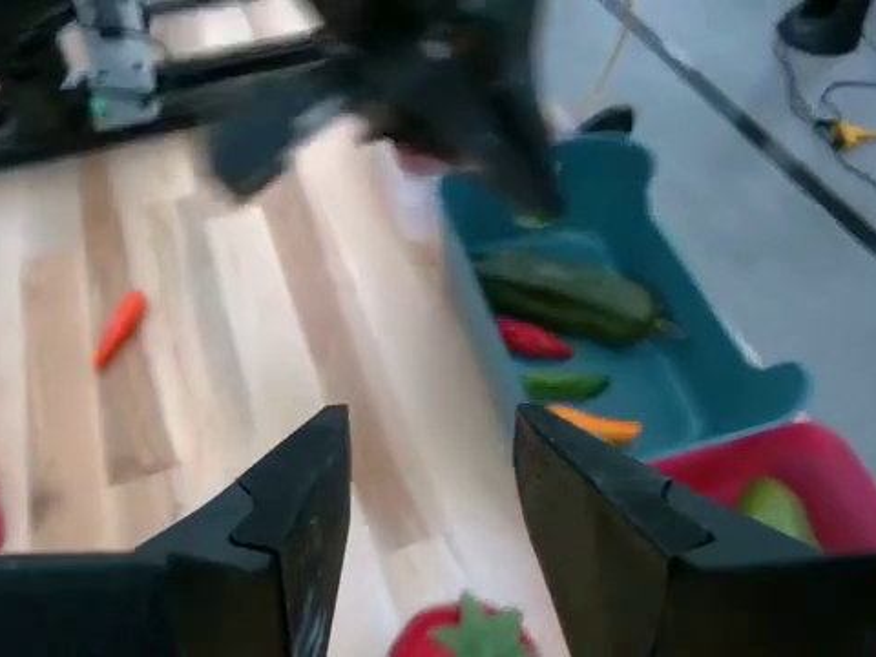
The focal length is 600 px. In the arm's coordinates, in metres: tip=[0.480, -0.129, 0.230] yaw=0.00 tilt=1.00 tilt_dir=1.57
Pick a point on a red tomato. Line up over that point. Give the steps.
Red tomato: pixel (460, 628)
Going straight down, the gripper lands at: (403, 624)
Offset right in the picture ≈ 0.023 m
Offset up in the picture ≈ -0.003 m
Picture right, in the arm's axes = (cos(yaw), sin(yaw)) = (cos(0.00), sin(0.00)) = (1.000, 0.000)
Picture up, in the arm's axes = (-sin(yaw), cos(yaw)) = (0.000, 1.000)
Move = offset right × picture right + offset up × picture up = 0.023 × (1.000, 0.000) + (-0.003) × (0.000, 1.000) = (0.023, -0.003) m
Goal = tip + move = (0.480, -0.129) + (0.023, -0.003) = (0.503, -0.132) m
Distance to move = √(0.023² + (-0.003)²) = 0.023 m
Lined up to begin with (within 0.02 m)? 0.023 ≥ 0.02, so no
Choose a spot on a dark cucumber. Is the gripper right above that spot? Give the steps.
Dark cucumber: pixel (570, 291)
Going straight down, the gripper lands at: (403, 624)
Offset right in the picture ≈ 0.107 m
Offset up in the picture ≈ 0.189 m
Picture right, in the arm's axes = (cos(yaw), sin(yaw)) = (cos(0.00), sin(0.00)) = (1.000, 0.000)
Picture up, in the arm's axes = (-sin(yaw), cos(yaw)) = (0.000, 1.000)
Move = offset right × picture right + offset up × picture up = 0.107 × (1.000, 0.000) + 0.189 × (0.000, 1.000) = (0.107, 0.189) m
Goal = tip + move = (0.480, -0.129) + (0.107, 0.189) = (0.587, 0.060) m
Distance to move = √(0.107² + 0.189²) = 0.217 m
Lined up (within 0.02 m)? 0.217 ≥ 0.02, so no
